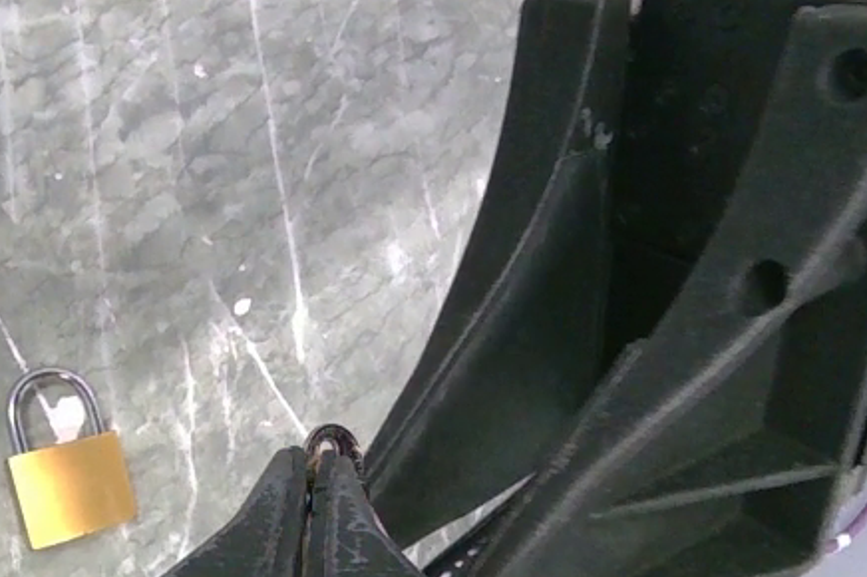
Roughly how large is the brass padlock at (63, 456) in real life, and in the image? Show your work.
Actual size ≈ 5.8 cm
Endpoints: (40, 369), (85, 534)
Apparent size = sqrt((85 - 40)^2 + (534 - 369)^2) = 171 px
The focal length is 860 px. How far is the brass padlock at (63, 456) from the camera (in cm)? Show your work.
Distance from the camera = focal length * actual size / apparent size = 860 * 5.8 / 171 = 29.2 cm
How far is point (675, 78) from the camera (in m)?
0.157
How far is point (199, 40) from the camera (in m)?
0.340
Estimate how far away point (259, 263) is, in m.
0.342
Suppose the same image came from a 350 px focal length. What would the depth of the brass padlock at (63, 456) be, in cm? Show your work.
Distance from the camera = focal length * actual size / apparent size = 350 * 5.8 / 171 = 11.9 cm
